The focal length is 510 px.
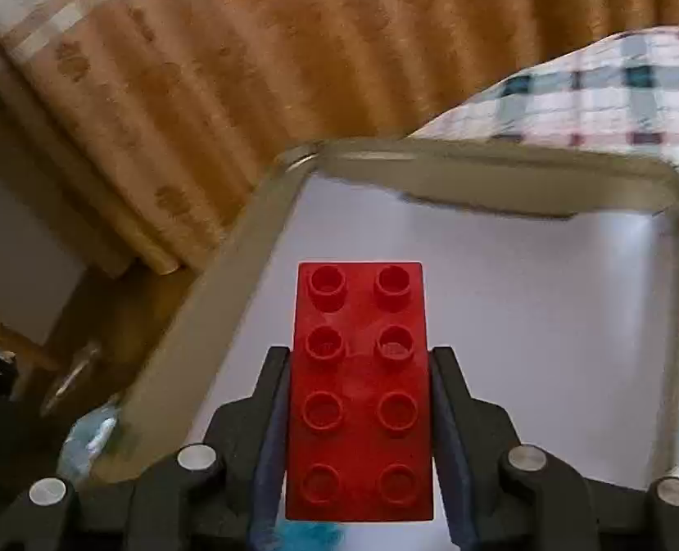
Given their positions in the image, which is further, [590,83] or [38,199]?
[38,199]

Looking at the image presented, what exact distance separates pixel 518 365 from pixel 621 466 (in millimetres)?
60

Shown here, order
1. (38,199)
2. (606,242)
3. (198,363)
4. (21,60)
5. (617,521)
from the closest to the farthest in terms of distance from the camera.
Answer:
(617,521) → (606,242) → (198,363) → (21,60) → (38,199)

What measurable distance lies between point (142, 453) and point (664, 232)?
249 mm

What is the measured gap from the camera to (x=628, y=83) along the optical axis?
25.3cm

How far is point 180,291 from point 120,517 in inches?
47.01

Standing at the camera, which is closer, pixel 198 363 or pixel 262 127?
pixel 198 363

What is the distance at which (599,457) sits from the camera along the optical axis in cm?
15.7

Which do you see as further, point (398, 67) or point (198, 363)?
point (398, 67)

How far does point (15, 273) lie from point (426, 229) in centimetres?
126.7

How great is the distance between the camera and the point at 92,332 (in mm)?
1257

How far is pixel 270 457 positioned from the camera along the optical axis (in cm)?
8.8

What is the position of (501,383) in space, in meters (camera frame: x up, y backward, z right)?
(-0.044, -0.191, 0.064)

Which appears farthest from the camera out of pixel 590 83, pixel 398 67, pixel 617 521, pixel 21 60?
pixel 21 60

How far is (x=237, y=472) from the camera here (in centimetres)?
8.0

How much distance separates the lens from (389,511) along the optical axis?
0.314ft

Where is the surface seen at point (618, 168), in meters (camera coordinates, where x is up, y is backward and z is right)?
(0.043, -0.185, 0.117)

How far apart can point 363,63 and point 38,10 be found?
54.5 cm

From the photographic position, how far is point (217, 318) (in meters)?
0.235

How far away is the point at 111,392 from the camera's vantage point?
0.907 meters

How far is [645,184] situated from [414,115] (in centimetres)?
43.2

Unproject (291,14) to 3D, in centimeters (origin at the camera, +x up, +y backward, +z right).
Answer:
(32.7, -57.2, -6.2)

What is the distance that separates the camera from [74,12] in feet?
2.120
